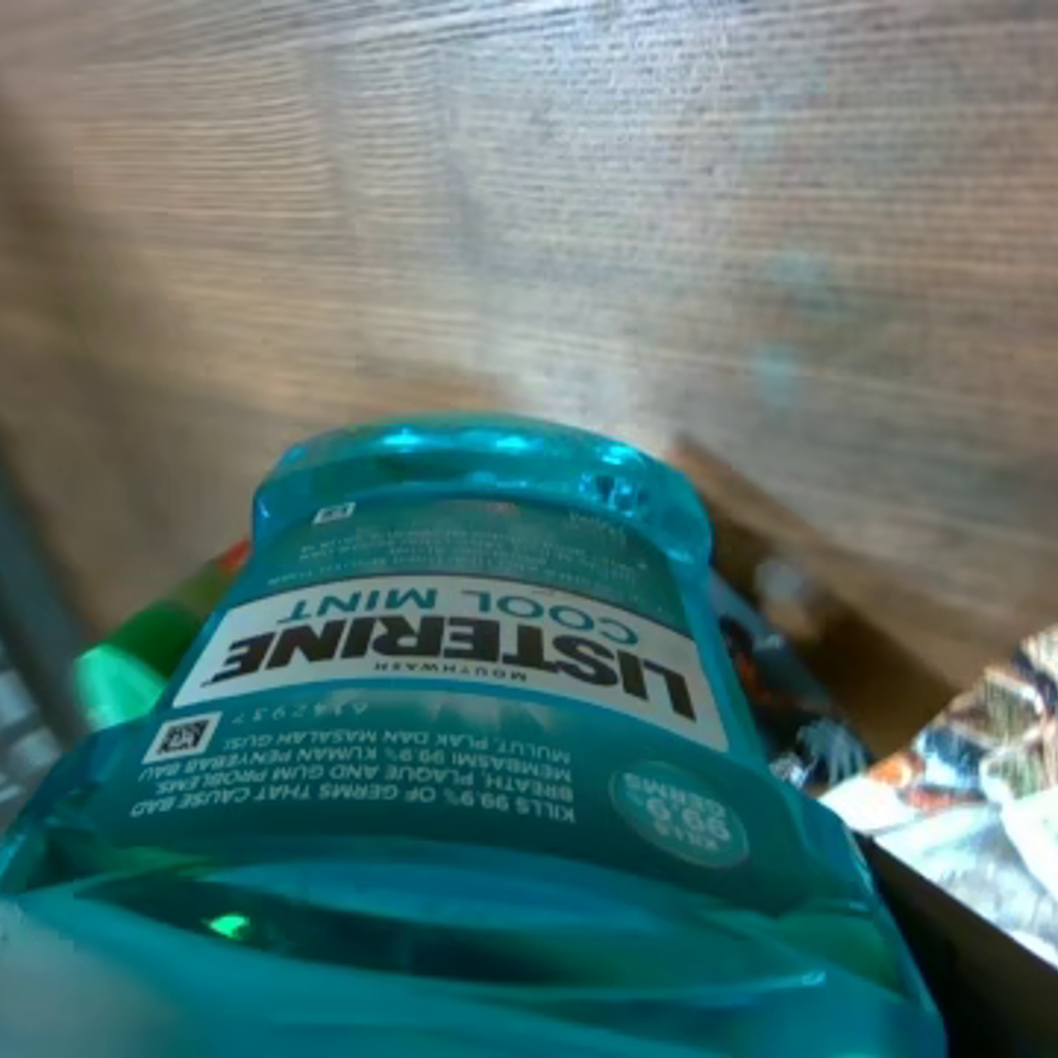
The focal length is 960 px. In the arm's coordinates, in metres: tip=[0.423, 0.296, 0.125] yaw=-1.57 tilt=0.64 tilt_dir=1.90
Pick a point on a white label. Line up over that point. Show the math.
White label: at (465, 630)
Where the gripper would land: (843, 378)
Offset right in the picture ~ -0.002 m
Offset up in the picture ~ 0.027 m, after correcting for the viewing angle (in raw pixels, the point is below the landing spot)
Picture right, in the arm's axes = (cos(yaw), sin(yaw)) = (cos(-1.57), sin(-1.57)) = (0.001, -1.000)
Picture up, in the arm's axes = (-sin(yaw), cos(yaw)) = (1.000, 0.001)
Move = offset right * picture right + offset up * picture up = -0.002 * (0.001, -1.000) + 0.027 * (1.000, 0.001) = (0.027, 0.002) m
Target = tip + move = (0.423, 0.296) + (0.027, 0.002) = (0.450, 0.298) m
Distance to move = sqrt(0.027**2 + 0.002**2) = 0.027 m
Lined up before moving (within 0.02 m)? 0.027 >= 0.02, so no
